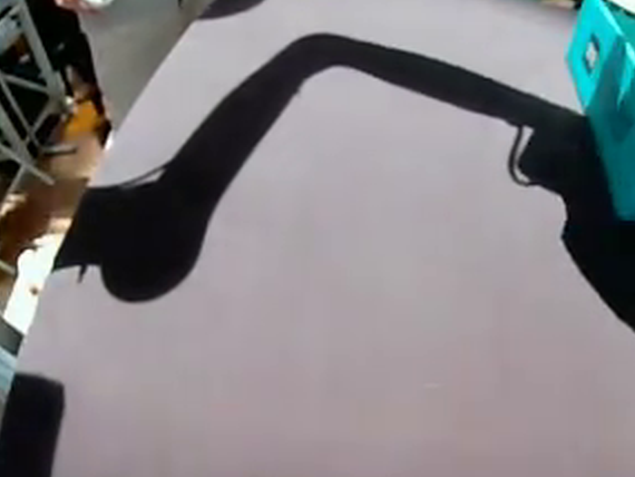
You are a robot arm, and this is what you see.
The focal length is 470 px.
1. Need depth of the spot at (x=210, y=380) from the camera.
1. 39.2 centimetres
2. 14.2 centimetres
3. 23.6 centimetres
1
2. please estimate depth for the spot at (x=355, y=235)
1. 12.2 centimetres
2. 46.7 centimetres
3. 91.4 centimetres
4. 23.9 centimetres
2
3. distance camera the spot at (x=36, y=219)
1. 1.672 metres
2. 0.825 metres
1
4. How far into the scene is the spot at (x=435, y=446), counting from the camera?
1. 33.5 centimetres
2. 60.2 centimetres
1
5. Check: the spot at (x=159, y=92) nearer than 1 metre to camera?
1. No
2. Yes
2
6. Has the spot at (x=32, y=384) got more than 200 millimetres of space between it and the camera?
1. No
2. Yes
2
